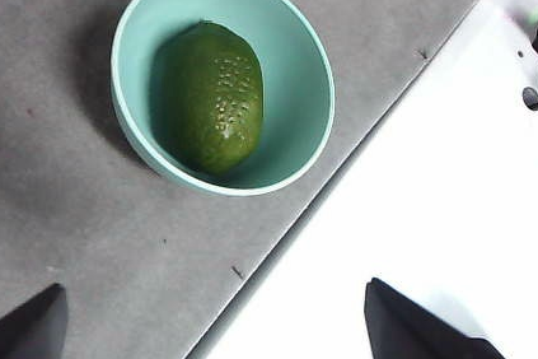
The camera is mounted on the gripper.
After going 40 cm forward, am I still short of the bowl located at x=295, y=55? -> no
Tell me if the bowl is further right than the fingers. -> yes
does the avocado fall within 7.3 cm of gripper tips -> no
